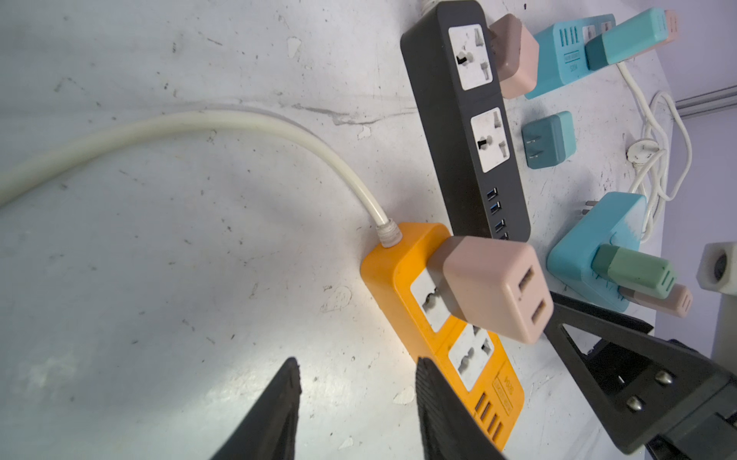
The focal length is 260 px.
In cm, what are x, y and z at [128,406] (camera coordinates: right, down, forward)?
(-9.2, 6.6, 10.2)

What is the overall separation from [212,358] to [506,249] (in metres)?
0.139

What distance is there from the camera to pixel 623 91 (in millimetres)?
399

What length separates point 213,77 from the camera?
0.117 m

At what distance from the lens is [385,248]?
152 mm

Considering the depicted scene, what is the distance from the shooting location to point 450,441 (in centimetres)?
6.4

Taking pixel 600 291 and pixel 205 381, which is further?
pixel 600 291

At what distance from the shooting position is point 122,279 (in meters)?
0.101

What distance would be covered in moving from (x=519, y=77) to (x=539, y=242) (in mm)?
153

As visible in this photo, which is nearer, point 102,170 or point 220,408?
point 102,170

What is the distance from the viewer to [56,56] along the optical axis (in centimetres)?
9.2

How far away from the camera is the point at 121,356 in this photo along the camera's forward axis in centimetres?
10.1

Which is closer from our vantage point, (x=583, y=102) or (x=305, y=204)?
(x=305, y=204)

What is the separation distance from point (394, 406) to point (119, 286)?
6.35 inches

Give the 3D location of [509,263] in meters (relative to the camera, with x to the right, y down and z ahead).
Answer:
(0.061, 0.014, 0.107)

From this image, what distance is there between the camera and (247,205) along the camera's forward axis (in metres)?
0.124

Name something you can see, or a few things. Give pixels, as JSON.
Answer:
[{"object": "small pink plug", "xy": [662, 305]}, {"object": "white cord", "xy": [239, 119]}]

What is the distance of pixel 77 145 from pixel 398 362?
7.34 inches
